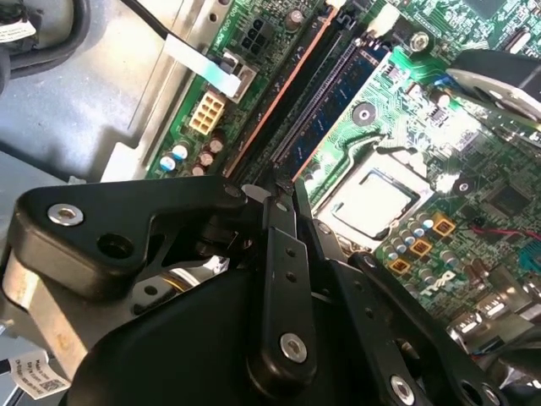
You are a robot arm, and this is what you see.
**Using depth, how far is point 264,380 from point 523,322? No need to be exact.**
8 inches.

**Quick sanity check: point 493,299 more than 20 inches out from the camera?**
Nope.

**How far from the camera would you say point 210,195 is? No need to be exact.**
4 inches.

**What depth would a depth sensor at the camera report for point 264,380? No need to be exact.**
2 inches.

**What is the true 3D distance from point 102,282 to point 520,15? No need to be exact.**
8 inches.

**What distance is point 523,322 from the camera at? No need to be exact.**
7 inches.

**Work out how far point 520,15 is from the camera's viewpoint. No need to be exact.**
6 inches.

